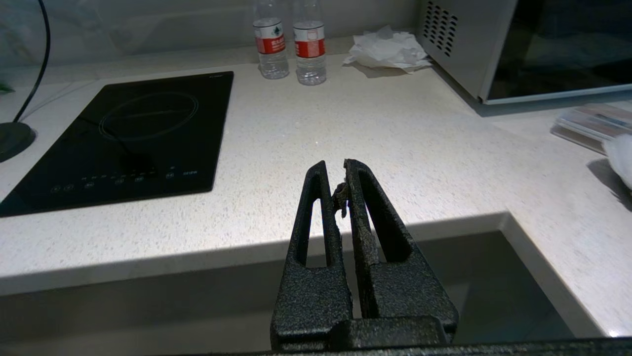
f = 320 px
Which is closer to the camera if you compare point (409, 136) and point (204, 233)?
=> point (204, 233)
